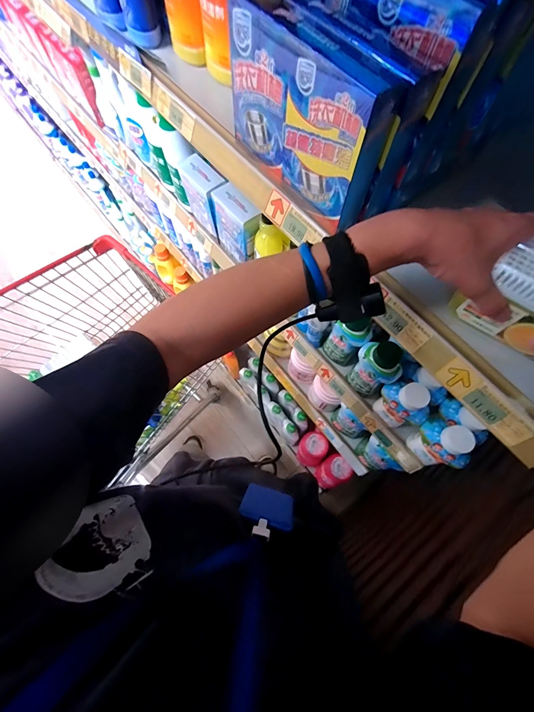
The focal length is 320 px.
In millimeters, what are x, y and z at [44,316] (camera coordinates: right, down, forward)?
(-608, -108, 883)

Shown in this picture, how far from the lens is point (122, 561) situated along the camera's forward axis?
0.771ft

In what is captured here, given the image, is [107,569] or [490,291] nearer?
[107,569]

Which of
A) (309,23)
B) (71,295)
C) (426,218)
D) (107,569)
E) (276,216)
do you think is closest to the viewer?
(107,569)

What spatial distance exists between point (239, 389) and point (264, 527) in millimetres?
1038

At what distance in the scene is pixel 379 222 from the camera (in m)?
0.285

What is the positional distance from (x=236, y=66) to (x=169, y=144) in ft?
1.161

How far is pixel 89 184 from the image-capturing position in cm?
156.6

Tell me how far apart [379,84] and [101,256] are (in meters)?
0.805

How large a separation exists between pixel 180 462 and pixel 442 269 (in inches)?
19.46

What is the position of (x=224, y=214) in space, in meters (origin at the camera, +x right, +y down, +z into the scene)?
(-0.089, -0.301, 0.684)

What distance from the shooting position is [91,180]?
154.5 centimetres

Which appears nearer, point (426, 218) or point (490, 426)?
point (426, 218)

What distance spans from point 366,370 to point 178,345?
0.388 m

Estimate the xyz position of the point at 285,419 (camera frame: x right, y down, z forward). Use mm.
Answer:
(66, 231, 1171)

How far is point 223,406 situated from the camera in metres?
1.440

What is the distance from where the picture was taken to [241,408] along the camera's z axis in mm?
1444

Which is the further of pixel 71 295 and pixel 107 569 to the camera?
pixel 71 295

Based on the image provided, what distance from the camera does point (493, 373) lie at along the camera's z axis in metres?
0.353

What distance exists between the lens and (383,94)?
27.9cm

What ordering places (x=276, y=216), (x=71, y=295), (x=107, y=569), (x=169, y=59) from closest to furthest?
(x=107, y=569)
(x=276, y=216)
(x=169, y=59)
(x=71, y=295)

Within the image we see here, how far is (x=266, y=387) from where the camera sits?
118.6 centimetres

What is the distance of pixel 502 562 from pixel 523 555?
2.2 centimetres
